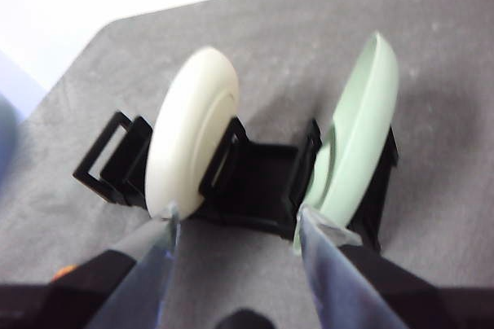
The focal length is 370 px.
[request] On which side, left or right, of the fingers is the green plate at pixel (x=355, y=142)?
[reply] right
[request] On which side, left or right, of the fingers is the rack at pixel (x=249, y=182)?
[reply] right
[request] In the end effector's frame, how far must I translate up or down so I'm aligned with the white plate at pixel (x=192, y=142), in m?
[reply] 0.049 m down
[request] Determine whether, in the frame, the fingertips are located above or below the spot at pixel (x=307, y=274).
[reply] above
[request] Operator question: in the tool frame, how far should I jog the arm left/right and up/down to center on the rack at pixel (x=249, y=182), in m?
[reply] 0.013 m right and 0.140 m down
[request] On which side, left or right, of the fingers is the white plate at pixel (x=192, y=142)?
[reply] left
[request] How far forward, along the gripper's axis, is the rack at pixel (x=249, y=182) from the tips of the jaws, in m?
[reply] 0.299 m
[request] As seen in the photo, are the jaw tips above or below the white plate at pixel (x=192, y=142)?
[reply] below
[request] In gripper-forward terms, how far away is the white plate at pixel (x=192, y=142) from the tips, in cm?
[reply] 20.2 cm
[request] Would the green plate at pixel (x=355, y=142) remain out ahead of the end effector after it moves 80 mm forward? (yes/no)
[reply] yes
